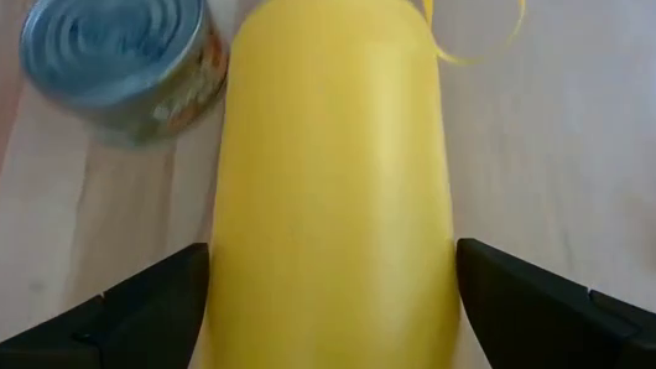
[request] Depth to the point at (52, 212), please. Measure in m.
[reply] 0.162 m
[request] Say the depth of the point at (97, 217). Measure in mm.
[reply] 161 mm
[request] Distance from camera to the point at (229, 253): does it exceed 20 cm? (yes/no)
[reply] no
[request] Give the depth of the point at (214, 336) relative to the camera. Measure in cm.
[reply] 9.6 cm
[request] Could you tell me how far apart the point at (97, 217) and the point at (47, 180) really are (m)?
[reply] 0.032 m
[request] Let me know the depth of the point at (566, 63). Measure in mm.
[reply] 173 mm
